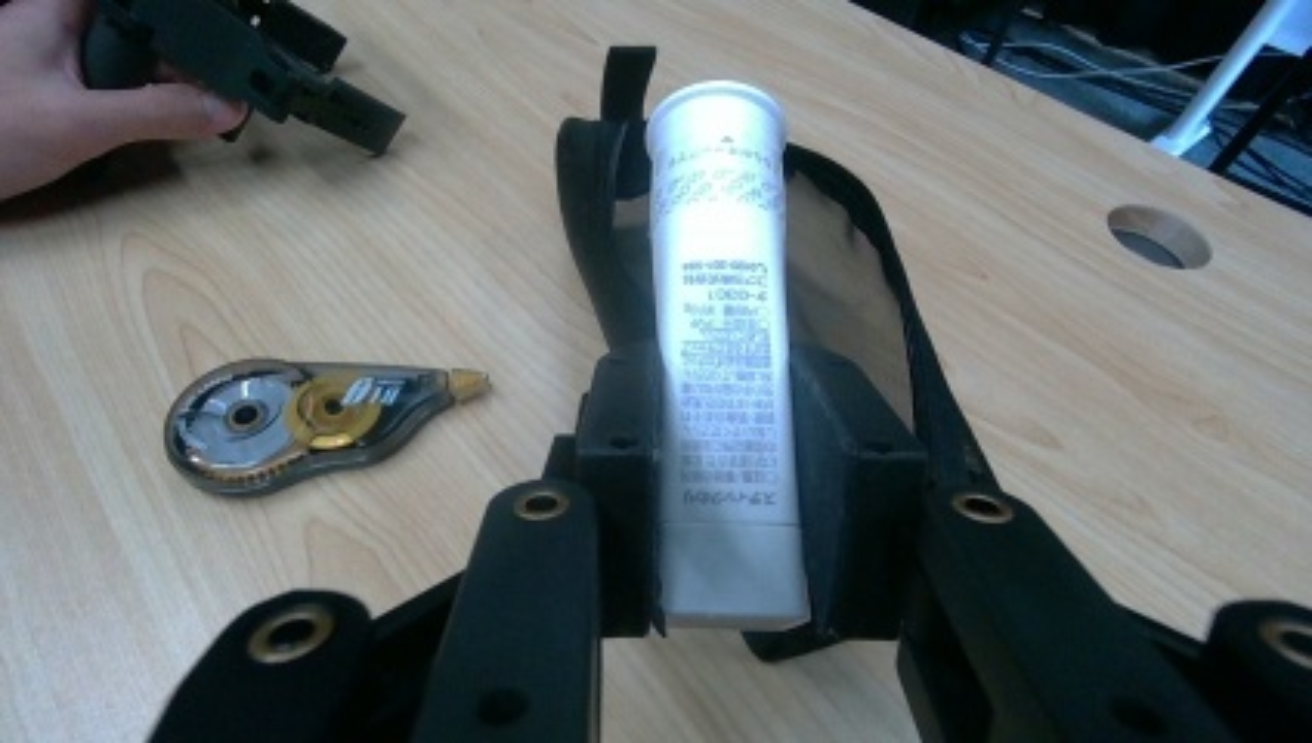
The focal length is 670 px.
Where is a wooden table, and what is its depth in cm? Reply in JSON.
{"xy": [1084, 404], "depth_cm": 26.8}
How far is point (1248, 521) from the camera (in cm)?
24.0
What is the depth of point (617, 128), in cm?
24.3
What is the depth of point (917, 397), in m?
0.176
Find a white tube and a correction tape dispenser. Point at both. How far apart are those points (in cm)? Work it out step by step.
White tube: at (716, 280), depth ~ 11.2 cm
Correction tape dispenser: at (292, 419), depth ~ 22.1 cm
Offset across the image ~ 13.3 cm
Depth offset = 22.1 - 11.2 = 10.9 cm
Total distance = sqrt(offset across the image**2 + depth offset**2) = sqrt(13.3**2 + 10.9**2) = 17.2 cm
